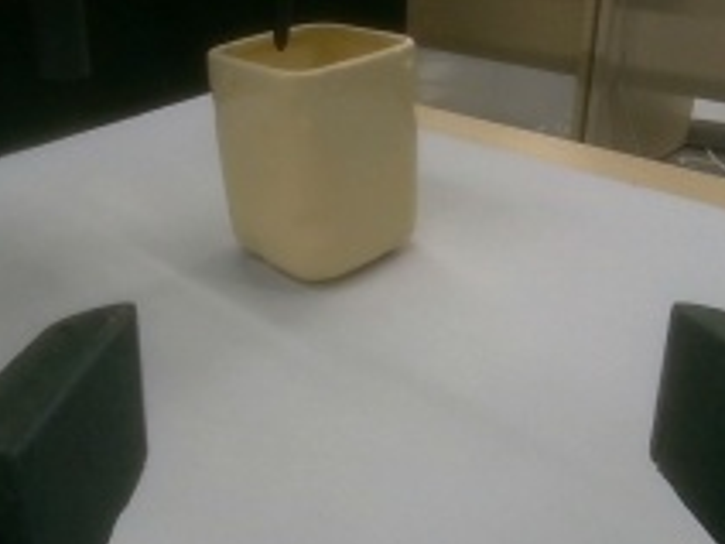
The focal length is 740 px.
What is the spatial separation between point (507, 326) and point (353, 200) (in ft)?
0.317

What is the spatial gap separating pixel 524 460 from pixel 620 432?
4.1 cm

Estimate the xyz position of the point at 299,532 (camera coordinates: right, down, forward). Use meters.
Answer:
(-0.022, 0.089, 0.250)

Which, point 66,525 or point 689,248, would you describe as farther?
point 689,248

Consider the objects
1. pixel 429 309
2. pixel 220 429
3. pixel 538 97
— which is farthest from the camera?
pixel 538 97

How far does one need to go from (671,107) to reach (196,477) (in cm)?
89.9

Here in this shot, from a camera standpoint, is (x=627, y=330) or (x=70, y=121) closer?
(x=627, y=330)

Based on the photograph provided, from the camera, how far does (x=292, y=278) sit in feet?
1.293

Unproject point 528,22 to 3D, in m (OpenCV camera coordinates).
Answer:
(0.225, -0.340, 1.036)

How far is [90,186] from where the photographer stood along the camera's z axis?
51.0 cm

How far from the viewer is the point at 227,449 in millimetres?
286

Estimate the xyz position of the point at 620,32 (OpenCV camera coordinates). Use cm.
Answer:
(33.1, -30.7, 97.8)

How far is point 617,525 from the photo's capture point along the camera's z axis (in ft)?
0.822

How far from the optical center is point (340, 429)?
0.966 feet

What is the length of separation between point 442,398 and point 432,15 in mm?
912

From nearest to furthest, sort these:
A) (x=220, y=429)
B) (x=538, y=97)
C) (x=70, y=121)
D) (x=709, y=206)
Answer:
(x=220, y=429) < (x=709, y=206) < (x=70, y=121) < (x=538, y=97)

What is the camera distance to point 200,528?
253 millimetres

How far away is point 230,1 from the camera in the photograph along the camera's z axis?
761mm

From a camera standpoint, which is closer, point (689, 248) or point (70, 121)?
point (689, 248)

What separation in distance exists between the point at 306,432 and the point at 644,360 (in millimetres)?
151

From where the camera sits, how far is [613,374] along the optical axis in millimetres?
319

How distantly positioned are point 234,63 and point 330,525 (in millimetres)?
214

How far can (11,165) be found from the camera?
0.550m
